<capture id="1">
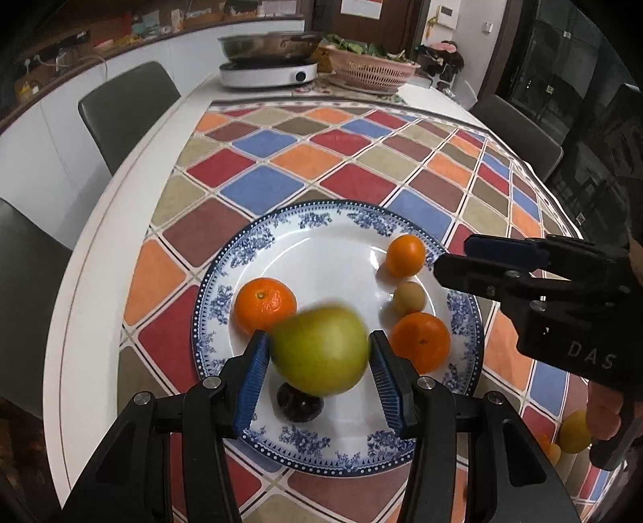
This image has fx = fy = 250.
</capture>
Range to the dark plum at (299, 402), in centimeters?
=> 12.0 cm
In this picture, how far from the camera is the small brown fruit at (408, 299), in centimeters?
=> 16.6 cm
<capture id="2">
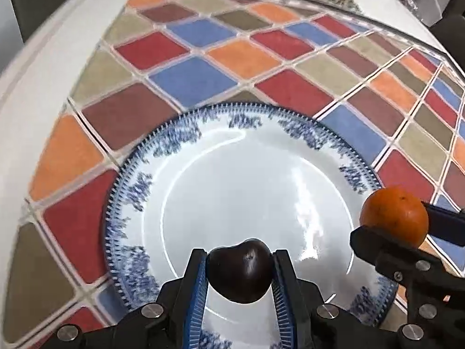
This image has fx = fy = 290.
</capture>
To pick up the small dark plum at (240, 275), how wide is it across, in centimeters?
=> 2.7 cm
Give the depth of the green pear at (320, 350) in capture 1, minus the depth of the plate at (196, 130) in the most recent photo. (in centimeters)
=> -13.3 cm
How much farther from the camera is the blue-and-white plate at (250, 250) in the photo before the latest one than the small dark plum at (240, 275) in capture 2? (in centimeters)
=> 8.3 cm
